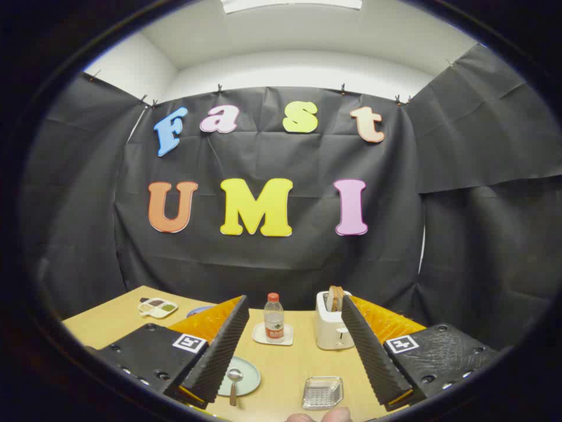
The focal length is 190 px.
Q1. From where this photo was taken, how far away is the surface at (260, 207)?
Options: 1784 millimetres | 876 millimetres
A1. 876 millimetres

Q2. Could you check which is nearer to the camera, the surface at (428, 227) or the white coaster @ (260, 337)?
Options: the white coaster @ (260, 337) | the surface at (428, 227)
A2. the white coaster @ (260, 337)

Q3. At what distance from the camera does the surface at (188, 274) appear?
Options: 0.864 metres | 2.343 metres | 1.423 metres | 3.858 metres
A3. 0.864 metres

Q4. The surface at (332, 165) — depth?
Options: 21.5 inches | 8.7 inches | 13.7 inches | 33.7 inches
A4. 33.7 inches

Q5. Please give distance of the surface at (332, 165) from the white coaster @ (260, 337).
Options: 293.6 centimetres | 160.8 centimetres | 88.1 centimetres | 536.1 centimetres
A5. 88.1 centimetres

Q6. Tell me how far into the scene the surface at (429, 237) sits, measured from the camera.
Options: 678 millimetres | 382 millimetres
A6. 678 millimetres

